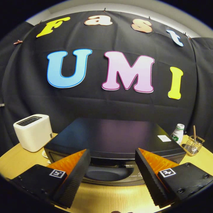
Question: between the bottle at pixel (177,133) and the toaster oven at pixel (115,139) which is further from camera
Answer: bottle

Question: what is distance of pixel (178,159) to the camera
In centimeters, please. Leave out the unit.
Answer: 14.5

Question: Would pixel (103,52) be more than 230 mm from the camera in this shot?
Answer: Yes.

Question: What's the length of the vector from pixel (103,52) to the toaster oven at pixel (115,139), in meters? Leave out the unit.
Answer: 0.615

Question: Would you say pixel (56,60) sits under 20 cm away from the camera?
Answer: No.

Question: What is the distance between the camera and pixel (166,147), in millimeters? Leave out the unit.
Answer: 176

